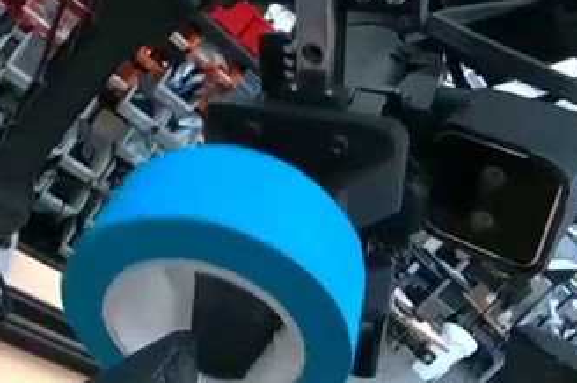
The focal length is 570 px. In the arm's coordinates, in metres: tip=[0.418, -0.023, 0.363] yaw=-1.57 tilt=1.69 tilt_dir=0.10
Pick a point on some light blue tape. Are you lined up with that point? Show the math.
Light blue tape: pixel (219, 225)
Spot straight below the gripper: (349, 350)
Error right in the picture ≈ -0.034 m
Error up in the picture ≈ 0.000 m
Picture right, in the arm's axes = (cos(yaw), sin(yaw)) = (cos(-1.57), sin(-1.57)) = (0.001, -1.000)
Picture up, in the arm's axes = (-sin(yaw), cos(yaw)) = (1.000, 0.001)
Move = error right × picture right + error up × picture up = -0.034 × (0.001, -1.000) + 0.000 × (1.000, 0.001) = (0.000, 0.034) m
New position = tip + move = (0.418, -0.023) + (0.000, 0.034) = (0.418, 0.011) m
Distance to move = √(0.000² + 0.034²) = 0.034 m
Lined up (within 0.02 m)? 0.034 ≥ 0.02, so no
